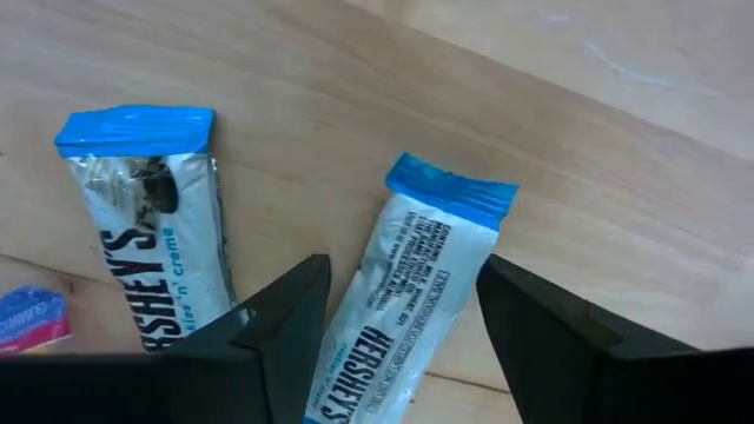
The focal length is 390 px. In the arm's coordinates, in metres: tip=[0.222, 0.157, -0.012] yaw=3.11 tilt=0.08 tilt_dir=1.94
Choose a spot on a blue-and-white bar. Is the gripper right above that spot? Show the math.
Blue-and-white bar: pixel (395, 307)
Going straight down, the gripper lands at: (413, 276)
Gap right in the picture ≈ -0.005 m
Gap up in the picture ≈ -0.003 m
Picture right, in the arm's axes = (cos(yaw), sin(yaw)) = (cos(3.11), sin(3.11)) = (-1.000, 0.032)
Picture up, in the arm's axes = (-sin(yaw), cos(yaw)) = (-0.032, -1.000)
Move = gap right · picture right + gap up · picture up = -0.005 · (-1.000, 0.032) + (-0.003) · (-0.032, -1.000) = (0.005, 0.003) m
Target = tip + move = (0.222, 0.157) + (0.005, 0.003) = (0.227, 0.160) m
Length of the move = √(0.005² + 0.003²) = 0.006 m
Lined up (within 0.02 m)? 0.006 < 0.02, so yes
